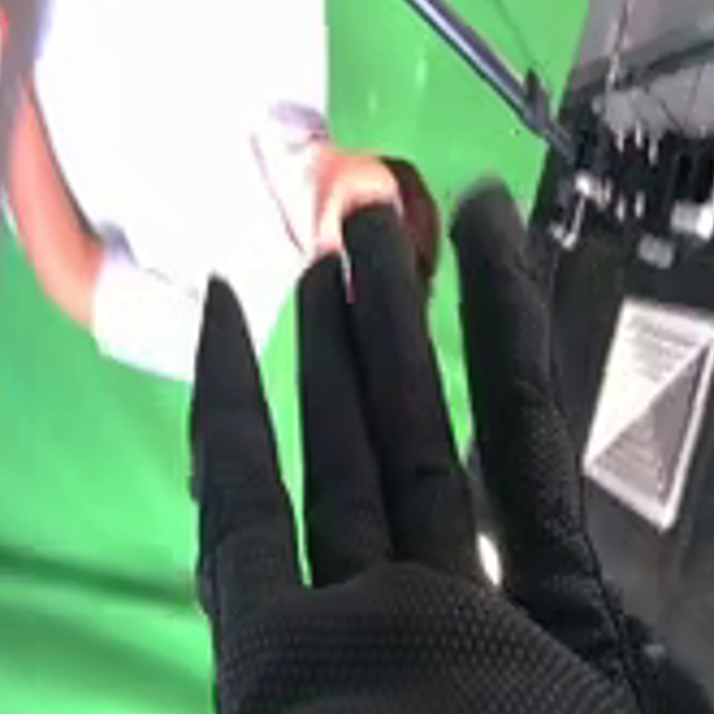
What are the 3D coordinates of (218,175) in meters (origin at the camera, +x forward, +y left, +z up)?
(0.832, 0.227, 0.168)

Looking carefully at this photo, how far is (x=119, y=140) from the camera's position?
772 millimetres

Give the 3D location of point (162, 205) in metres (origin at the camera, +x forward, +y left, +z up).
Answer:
(0.810, 0.311, 0.136)

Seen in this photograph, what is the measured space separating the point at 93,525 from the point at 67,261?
598mm

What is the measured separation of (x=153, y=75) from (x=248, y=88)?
14.5 cm

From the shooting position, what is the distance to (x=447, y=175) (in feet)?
4.500

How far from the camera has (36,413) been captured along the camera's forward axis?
119.4 cm

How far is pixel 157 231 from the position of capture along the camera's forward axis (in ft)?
2.676

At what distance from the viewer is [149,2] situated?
759mm

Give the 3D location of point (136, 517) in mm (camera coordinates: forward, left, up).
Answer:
(1263, 559, -230)

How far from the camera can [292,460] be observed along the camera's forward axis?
4.354ft

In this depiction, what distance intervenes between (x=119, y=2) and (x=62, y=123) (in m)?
0.133

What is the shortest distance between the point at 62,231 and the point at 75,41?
0.159m

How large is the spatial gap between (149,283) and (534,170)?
1.105 meters

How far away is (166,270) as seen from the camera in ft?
2.726

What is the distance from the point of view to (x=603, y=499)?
216.7 cm

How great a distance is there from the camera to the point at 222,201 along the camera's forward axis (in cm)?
84.0
